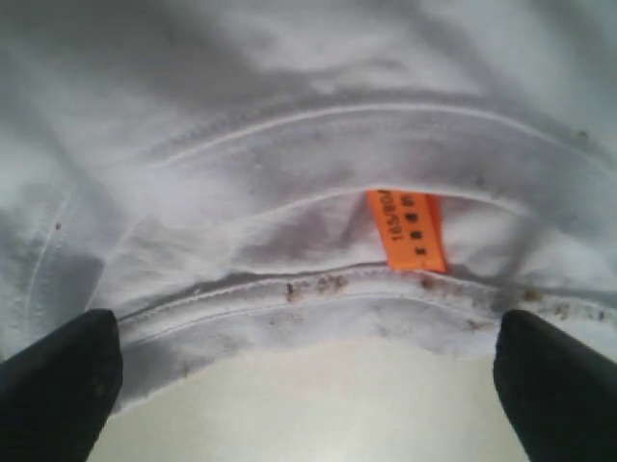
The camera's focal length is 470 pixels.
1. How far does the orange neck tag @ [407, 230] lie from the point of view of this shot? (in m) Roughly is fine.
0.12 m
